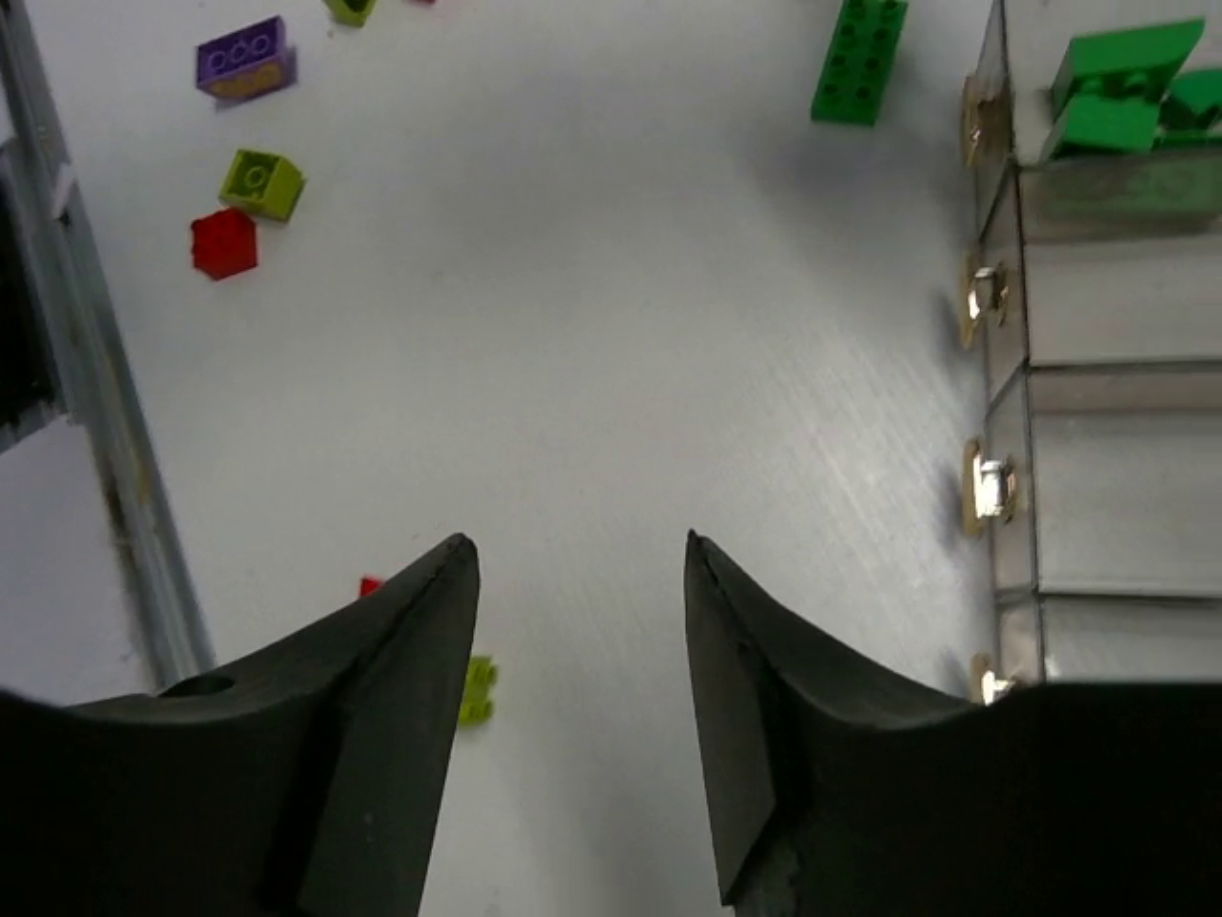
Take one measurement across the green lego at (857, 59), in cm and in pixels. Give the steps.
Real size: about 3.1 cm
Edges: (829, 51), (889, 69)
Size in pixels = sqrt((889 - 829)^2 + (69 - 51)^2) = 63 px
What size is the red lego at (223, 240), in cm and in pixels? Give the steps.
Real size: about 3.8 cm
Edges: (221, 211), (226, 276)
Size in pixels = sqrt((226 - 221)^2 + (276 - 211)^2) = 65 px
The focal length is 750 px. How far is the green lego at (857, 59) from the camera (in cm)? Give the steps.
Depth = focal length * real size / size in pixels = 750 * 3.1 / 63 = 36.9 cm
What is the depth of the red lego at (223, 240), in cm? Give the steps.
Depth = focal length * real size / size in pixels = 750 * 3.8 / 65 = 43.8 cm
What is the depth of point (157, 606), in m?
0.424
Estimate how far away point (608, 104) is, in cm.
40.6
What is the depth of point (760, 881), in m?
0.080
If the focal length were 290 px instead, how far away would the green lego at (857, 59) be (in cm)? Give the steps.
Depth = focal length * real size / size in pixels = 290 * 3.1 / 63 = 14.3 cm
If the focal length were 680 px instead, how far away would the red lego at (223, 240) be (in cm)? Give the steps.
Depth = focal length * real size / size in pixels = 680 * 3.8 / 65 = 39.8 cm
